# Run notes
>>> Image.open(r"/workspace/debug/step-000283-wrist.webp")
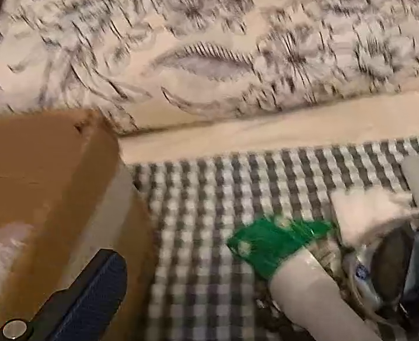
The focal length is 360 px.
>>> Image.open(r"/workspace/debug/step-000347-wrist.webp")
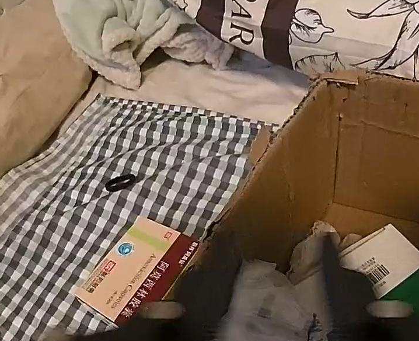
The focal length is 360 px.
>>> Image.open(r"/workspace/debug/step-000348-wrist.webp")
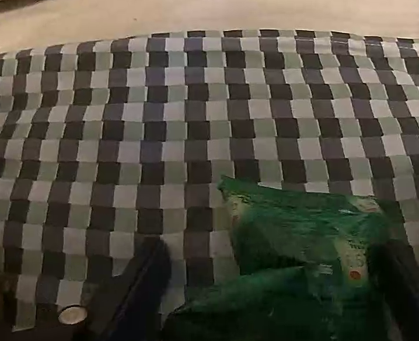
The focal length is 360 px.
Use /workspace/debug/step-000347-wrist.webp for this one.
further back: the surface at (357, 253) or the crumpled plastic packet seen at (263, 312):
The surface at (357, 253)
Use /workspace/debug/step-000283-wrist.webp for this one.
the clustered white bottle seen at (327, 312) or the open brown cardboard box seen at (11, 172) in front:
The clustered white bottle
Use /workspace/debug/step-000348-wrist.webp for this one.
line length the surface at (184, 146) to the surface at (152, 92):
34 mm
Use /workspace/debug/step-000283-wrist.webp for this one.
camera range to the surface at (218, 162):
404 mm
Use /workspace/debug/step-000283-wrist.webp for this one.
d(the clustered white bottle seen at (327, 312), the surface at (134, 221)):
152 mm
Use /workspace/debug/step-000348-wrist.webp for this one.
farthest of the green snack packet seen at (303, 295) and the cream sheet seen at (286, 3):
The cream sheet
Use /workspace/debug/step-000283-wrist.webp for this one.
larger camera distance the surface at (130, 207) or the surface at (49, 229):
The surface at (130, 207)
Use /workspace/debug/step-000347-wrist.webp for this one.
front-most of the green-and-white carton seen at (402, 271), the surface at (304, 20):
The green-and-white carton seen at (402, 271)
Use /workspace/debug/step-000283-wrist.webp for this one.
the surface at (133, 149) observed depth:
466 mm
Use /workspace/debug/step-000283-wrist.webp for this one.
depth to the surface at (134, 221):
266 mm
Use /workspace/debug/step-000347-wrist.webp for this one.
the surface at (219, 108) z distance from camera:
504 mm
